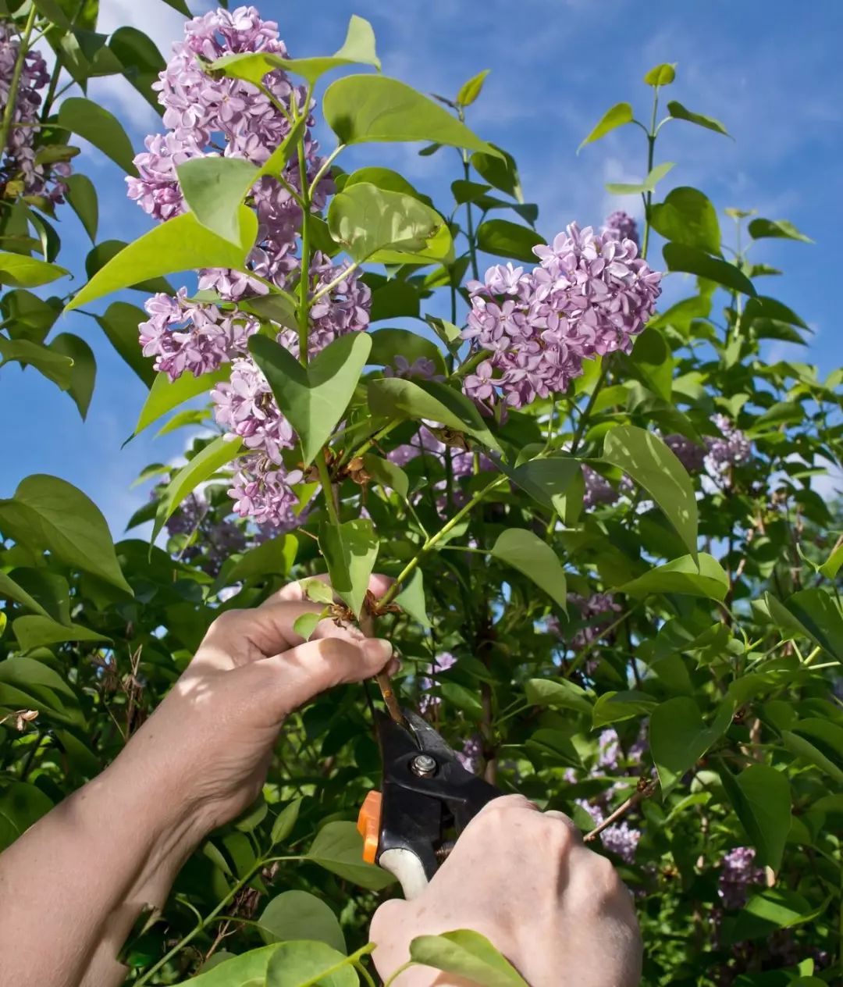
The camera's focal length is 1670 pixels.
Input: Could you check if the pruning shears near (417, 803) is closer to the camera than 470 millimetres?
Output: no
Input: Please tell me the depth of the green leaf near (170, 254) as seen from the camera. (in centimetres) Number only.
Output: 70
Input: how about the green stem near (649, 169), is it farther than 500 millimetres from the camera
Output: yes
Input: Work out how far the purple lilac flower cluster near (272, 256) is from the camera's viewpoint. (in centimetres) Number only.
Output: 77
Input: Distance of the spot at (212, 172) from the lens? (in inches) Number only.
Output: 27
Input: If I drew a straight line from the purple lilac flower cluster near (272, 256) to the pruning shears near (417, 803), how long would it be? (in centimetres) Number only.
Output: 29
